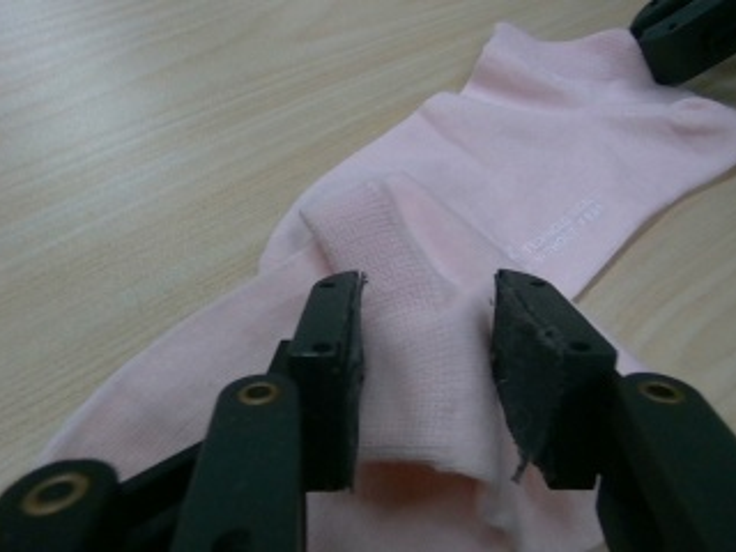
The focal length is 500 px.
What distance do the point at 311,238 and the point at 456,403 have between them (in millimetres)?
60

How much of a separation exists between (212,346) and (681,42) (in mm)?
188

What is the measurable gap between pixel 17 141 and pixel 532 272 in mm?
161

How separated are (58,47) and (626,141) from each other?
20.8cm

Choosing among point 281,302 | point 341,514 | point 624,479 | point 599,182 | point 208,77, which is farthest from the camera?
point 208,77

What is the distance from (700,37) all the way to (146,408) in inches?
8.20

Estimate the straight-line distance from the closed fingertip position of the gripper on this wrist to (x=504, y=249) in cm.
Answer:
3.7

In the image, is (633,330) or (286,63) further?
(286,63)

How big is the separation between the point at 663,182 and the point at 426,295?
0.371ft

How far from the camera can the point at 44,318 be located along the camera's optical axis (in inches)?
4.97

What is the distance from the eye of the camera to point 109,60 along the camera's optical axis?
0.603 ft

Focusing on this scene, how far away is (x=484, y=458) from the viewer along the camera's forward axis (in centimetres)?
8.1

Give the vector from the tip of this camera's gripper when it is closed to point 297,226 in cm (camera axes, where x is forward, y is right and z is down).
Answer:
(3.2, -3.4, -2.2)

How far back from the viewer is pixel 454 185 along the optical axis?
15.7cm

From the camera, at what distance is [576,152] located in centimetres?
16.6

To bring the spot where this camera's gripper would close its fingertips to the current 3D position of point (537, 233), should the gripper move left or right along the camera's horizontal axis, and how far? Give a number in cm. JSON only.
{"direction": "right", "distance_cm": 3.6}

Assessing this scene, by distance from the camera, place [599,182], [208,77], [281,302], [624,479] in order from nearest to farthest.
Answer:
[624,479] → [281,302] → [599,182] → [208,77]

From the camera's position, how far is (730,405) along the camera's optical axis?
4.71 inches

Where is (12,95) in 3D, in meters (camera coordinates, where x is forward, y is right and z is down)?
(0.170, -0.118, -0.060)

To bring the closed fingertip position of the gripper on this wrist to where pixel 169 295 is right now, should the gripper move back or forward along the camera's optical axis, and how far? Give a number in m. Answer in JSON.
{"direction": "forward", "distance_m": 0.019}

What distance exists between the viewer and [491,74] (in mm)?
186

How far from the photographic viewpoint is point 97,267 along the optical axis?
13.5cm

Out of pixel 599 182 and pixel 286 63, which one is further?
pixel 286 63

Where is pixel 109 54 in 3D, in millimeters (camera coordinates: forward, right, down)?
(186, -95, -81)

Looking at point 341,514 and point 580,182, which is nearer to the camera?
point 341,514

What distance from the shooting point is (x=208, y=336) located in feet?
0.361

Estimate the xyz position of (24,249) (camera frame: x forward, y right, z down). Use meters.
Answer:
(0.137, -0.092, -0.007)
